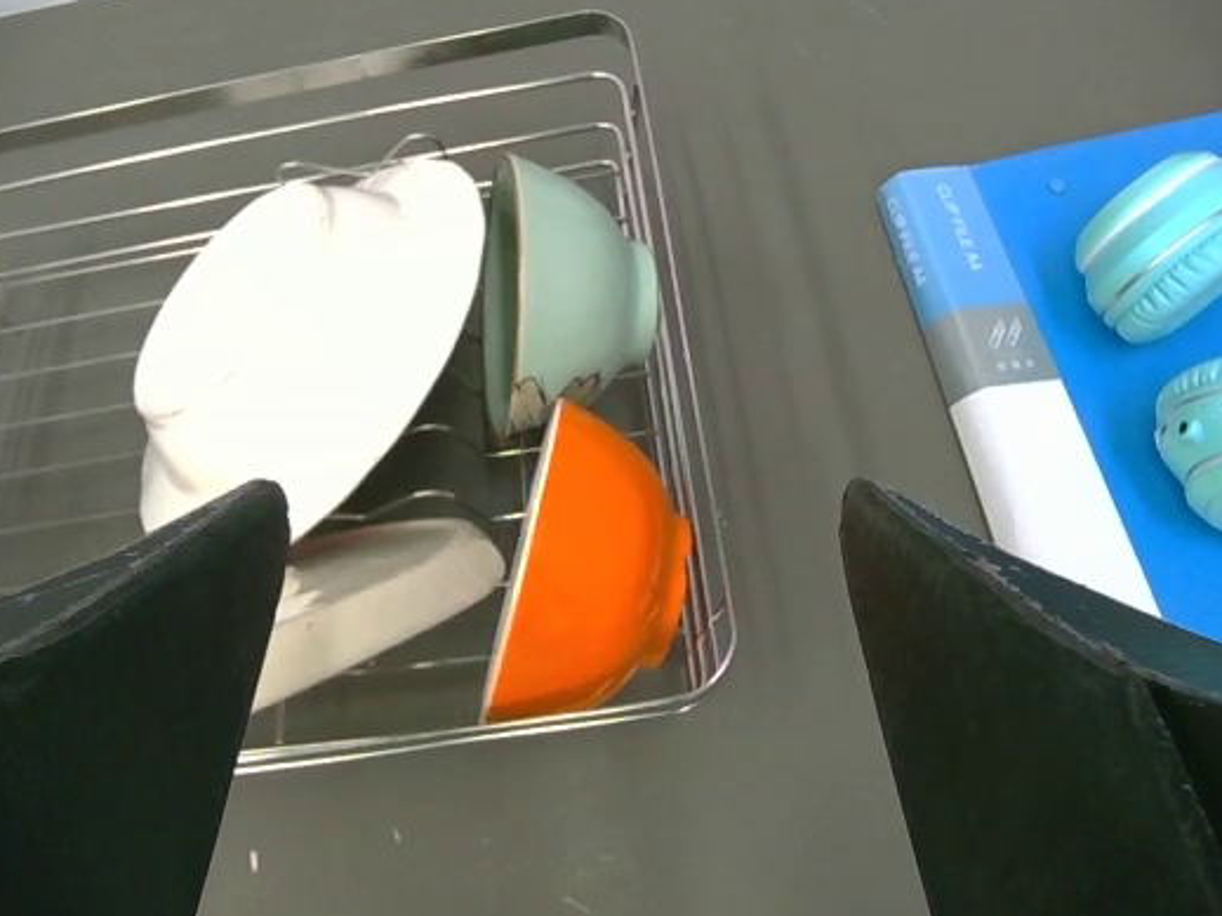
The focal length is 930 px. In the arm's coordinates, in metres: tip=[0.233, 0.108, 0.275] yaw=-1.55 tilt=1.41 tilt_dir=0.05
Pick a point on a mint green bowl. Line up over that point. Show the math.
Mint green bowl: pixel (568, 286)
Going straight down, the gripper lands at: (686, 754)
Gap right in the picture ≈ -0.027 m
Gap up in the picture ≈ 0.147 m
Picture right, in the arm's axes = (cos(yaw), sin(yaw)) = (cos(-1.55), sin(-1.55)) = (0.021, -1.000)
Picture up, in the arm's axes = (-sin(yaw), cos(yaw)) = (1.000, 0.021)
Move = gap right × picture right + gap up × picture up = -0.027 × (0.021, -1.000) + 0.147 × (1.000, 0.021) = (0.146, 0.030) m
New position = tip + move = (0.233, 0.108) + (0.146, 0.030) = (0.379, 0.138) m
Length of the move = √(0.146² + 0.030²) = 0.149 m
Lined up already (within 0.02 m)? 0.149 ≥ 0.02, so no
